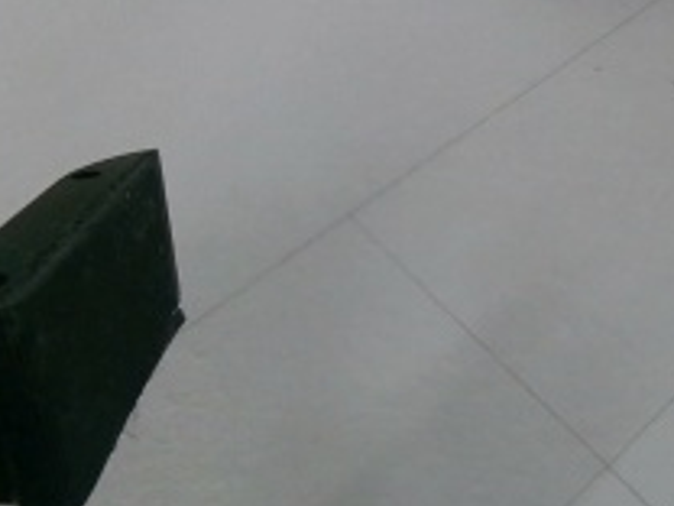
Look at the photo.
Q: depth from camera for the point at (529,231)
A rough figure will do.
A: Approx. 19 cm.
Q: depth from camera for the point at (597,449)
A rough figure will do.
A: Approx. 15 cm.
Q: depth from camera for the point at (390,420)
A rough figure will do.
A: Approx. 16 cm.
